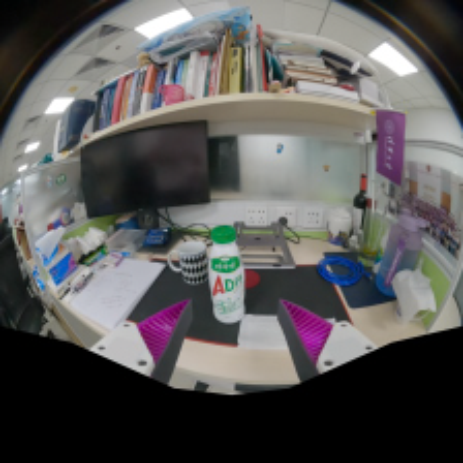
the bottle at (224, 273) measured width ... 6 cm
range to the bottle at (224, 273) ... 29 cm
